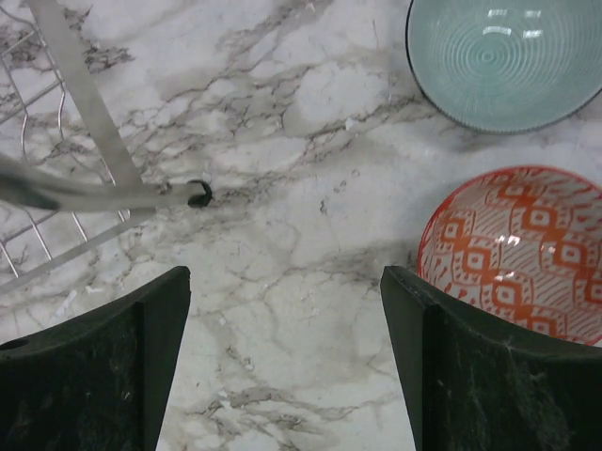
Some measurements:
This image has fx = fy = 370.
Input: To centre the orange-flower bowl located at x=511, y=244 in view, should the wrist camera pan right or left?
A. left B. right
Output: B
Input: Suppose the picture is rotated 270 degrees clockwise. Is the dish rack located at x=40, y=41 then in the top or bottom half?
A. top B. bottom
Output: B
